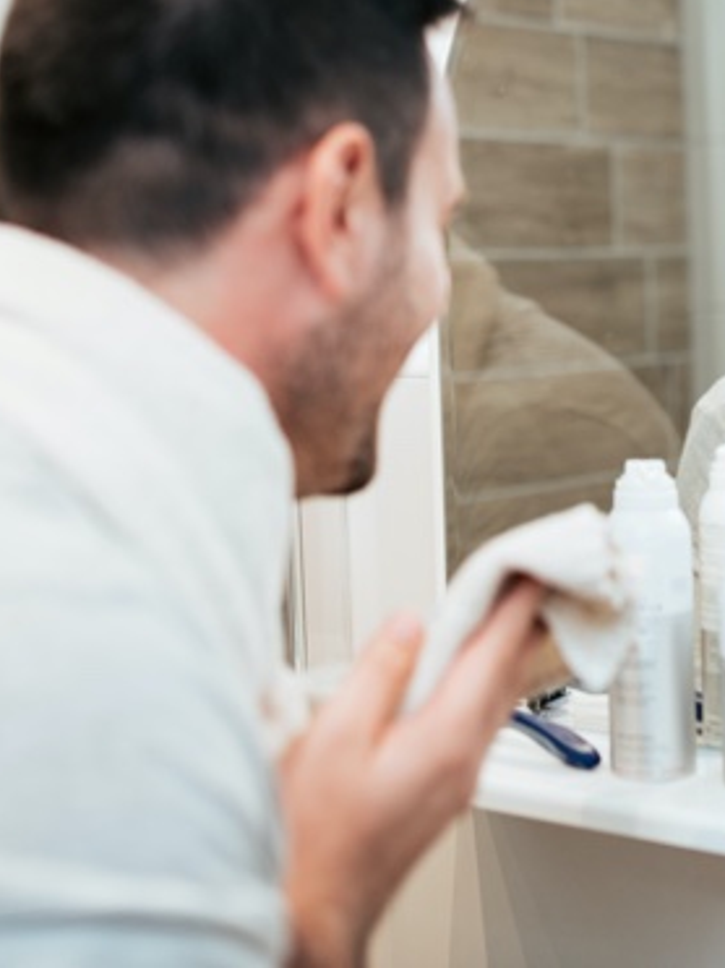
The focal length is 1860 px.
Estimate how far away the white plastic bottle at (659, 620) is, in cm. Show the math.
Opposite edges: (648, 460), (653, 781)
Physical size ≈ 21.1 cm
Apparent size = √((653 - 648)² + (781 - 460)²) = 321 px
Depth = focal length · physical size / apparent size = 1860 · 21.1 / 321 = 122.3 cm
